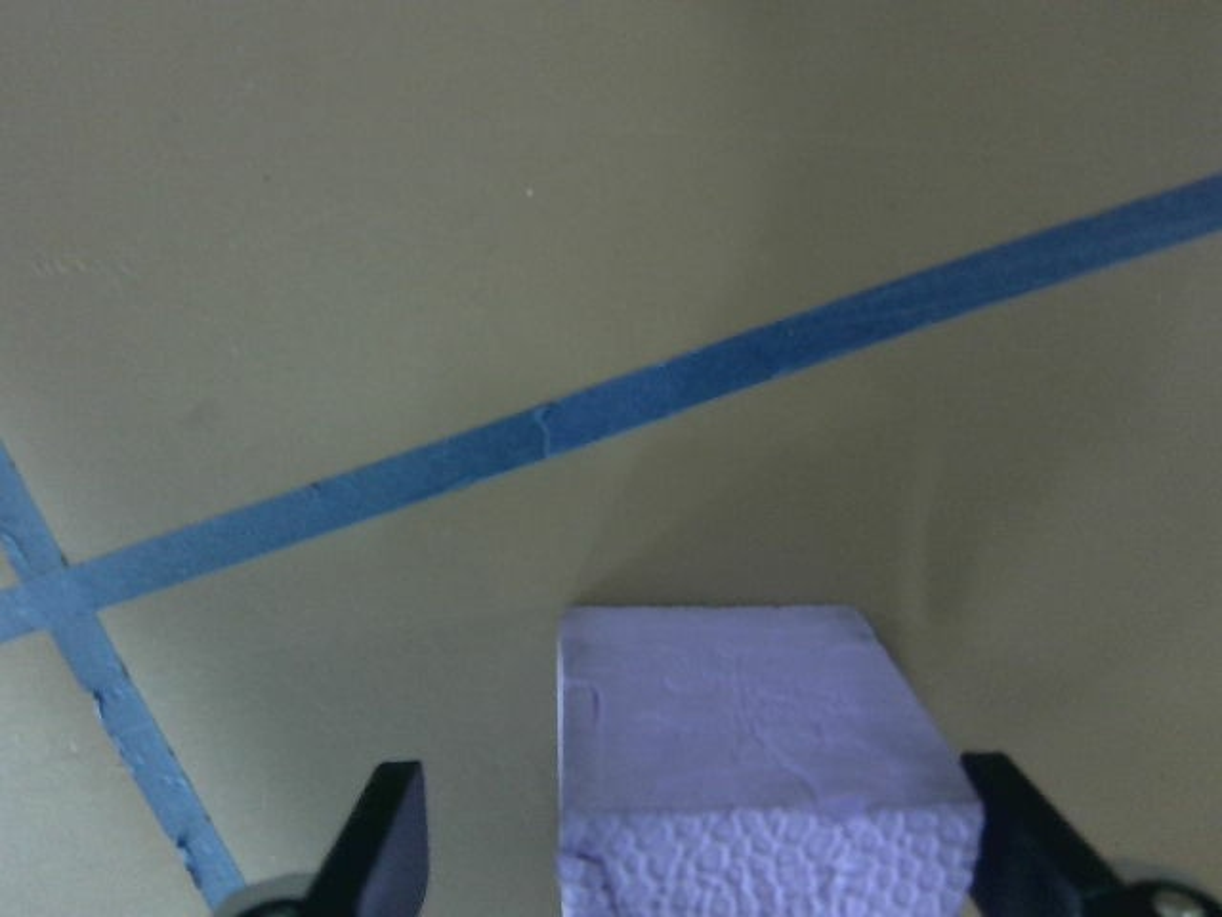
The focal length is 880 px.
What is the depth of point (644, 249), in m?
0.155
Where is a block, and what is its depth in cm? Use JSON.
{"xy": [755, 757], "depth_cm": 12.6}
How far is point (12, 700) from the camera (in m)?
0.173
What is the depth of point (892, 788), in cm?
12.0
